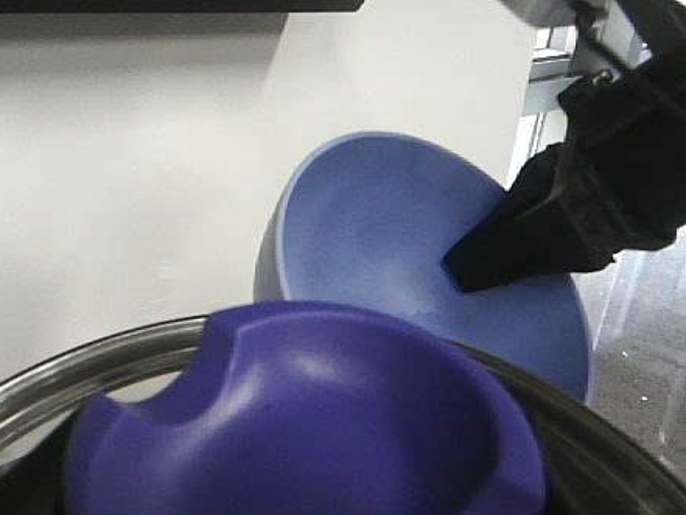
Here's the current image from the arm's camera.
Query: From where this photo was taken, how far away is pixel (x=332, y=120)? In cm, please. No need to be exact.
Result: 64 cm
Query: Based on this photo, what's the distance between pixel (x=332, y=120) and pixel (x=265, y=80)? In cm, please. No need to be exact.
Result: 9 cm
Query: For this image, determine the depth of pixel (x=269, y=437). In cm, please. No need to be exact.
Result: 10 cm
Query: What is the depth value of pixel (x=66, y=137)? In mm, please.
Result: 460 mm
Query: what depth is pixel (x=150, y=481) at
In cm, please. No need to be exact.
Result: 9 cm
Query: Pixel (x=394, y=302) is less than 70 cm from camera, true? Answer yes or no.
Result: Yes
